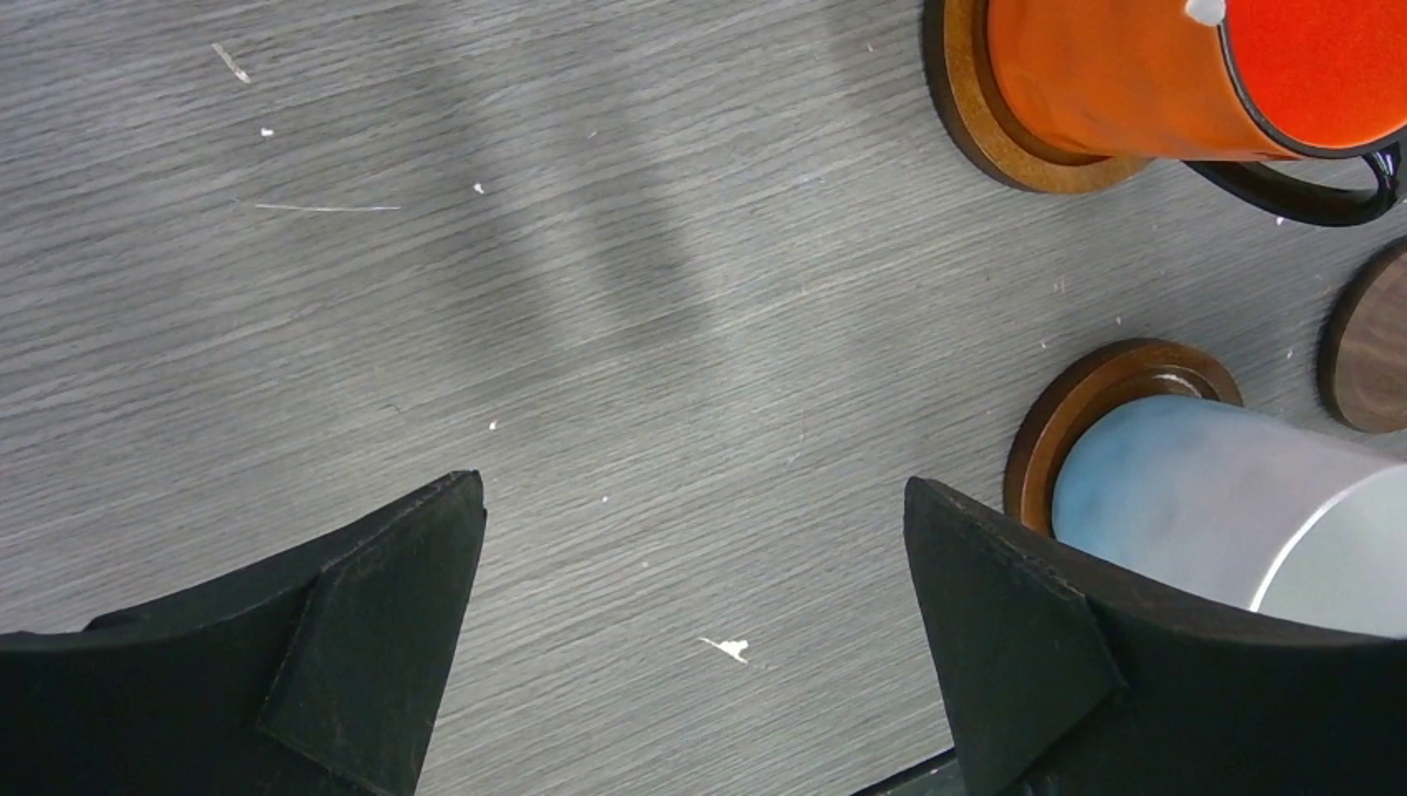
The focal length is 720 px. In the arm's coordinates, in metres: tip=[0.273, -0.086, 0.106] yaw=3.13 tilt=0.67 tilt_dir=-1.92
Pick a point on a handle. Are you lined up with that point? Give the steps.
Handle: at (1321, 206)
Going straight down, the gripper lands at: (624, 389)
Offset right in the image ≈ 0.196 m
Offset up in the image ≈ 0.058 m
Image right, in the arm's axes = (cos(yaw), sin(yaw)) = (cos(3.13), sin(3.13)) = (-1.000, 0.012)
Image up, in the arm's axes = (-sin(yaw), cos(yaw)) = (-0.012, -1.000)
Move = offset right · image right + offset up · image up = 0.196 · (-1.000, 0.012) + 0.058 · (-0.012, -1.000) = (-0.197, -0.056) m
Goal = tip + move = (0.273, -0.086) + (-0.197, -0.056) = (0.076, -0.142) m
Distance to move = √((-0.197)² + (-0.056)²) = 0.205 m
Lined up (within 0.02 m)? 0.205 ≥ 0.02, so no
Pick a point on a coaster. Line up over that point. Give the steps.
Coaster: at (1135, 368)
Going straight down, the gripper lands at: (624, 389)
Offset right in the image ≈ 0.195 m
Offset up in the image ≈ -0.002 m
Image right, in the arm's axes = (cos(yaw), sin(yaw)) = (cos(3.13), sin(3.13)) = (-1.000, 0.012)
Image up, in the arm's axes = (-sin(yaw), cos(yaw)) = (-0.012, -1.000)
Move = offset right · image right + offset up · image up = 0.195 · (-1.000, 0.012) + (-0.002) · (-0.012, -1.000) = (-0.195, 0.004) m
Goal = tip + move = (0.273, -0.086) + (-0.195, 0.004) = (0.078, -0.082) m
Distance to move = √((-0.195)² + 0.004²) = 0.195 m
Lined up before the move (within 0.02 m)? 0.195 ≥ 0.02, so no
